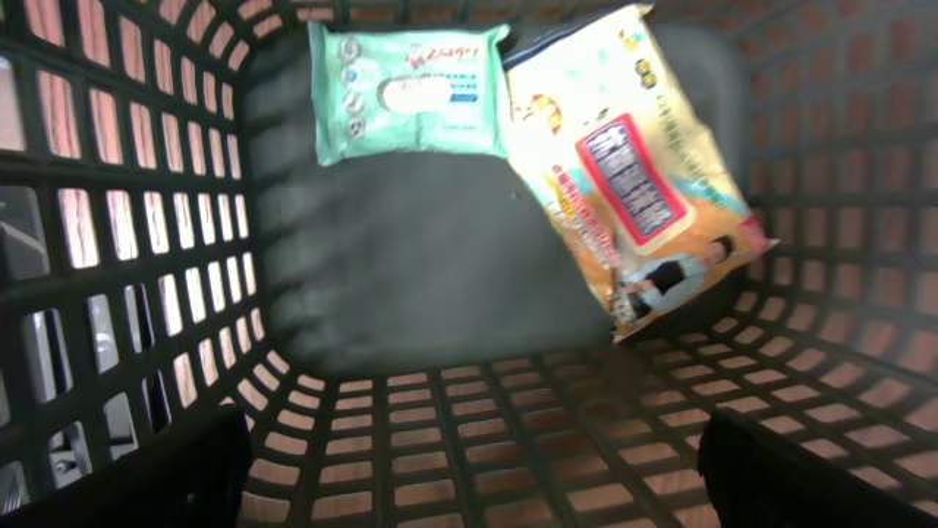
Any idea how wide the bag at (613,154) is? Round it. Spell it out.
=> twelve centimetres
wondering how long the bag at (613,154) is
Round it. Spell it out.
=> twenty centimetres
